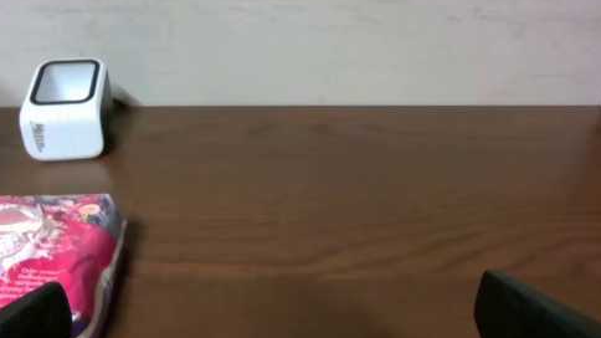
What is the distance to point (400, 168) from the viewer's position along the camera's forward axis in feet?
1.558

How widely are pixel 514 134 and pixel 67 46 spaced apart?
2.052 feet

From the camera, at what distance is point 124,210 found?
1.241ft

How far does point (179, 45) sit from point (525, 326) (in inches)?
21.93

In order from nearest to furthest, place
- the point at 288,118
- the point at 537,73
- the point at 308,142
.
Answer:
the point at 308,142 → the point at 288,118 → the point at 537,73

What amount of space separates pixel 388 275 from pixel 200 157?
25.6 centimetres

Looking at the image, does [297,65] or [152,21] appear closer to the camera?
[152,21]

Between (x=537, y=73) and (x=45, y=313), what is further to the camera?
(x=537, y=73)

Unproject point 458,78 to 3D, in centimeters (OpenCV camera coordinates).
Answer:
(23.5, -13.5, 62.3)

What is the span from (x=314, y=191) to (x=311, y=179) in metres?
0.024

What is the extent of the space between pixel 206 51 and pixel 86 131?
20.7 centimetres

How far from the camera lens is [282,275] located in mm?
323

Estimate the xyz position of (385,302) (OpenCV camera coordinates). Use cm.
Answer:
(6.2, 9.9, 30.6)

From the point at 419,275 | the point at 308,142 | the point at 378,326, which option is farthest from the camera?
the point at 308,142

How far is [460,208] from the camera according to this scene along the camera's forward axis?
414mm

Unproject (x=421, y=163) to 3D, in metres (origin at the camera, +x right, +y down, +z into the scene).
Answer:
(0.140, -0.007, 0.486)

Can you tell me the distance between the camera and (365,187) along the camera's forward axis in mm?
438

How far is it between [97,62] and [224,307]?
0.363 m

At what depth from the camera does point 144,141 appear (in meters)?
0.501

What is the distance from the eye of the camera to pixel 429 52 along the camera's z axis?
0.598 meters

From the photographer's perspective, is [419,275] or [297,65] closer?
[419,275]

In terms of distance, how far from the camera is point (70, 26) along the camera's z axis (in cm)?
52.2

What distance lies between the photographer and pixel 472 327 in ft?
0.964
